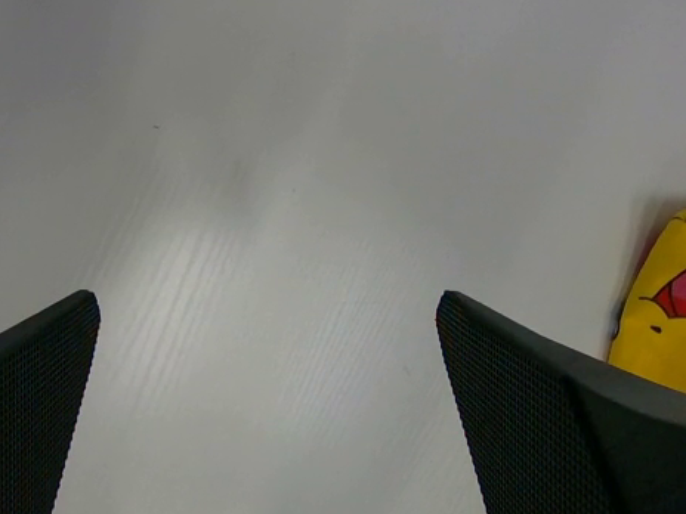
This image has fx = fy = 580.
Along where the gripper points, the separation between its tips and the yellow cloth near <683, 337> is 106 mm.
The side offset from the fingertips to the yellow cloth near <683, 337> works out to 271 mm to the right.
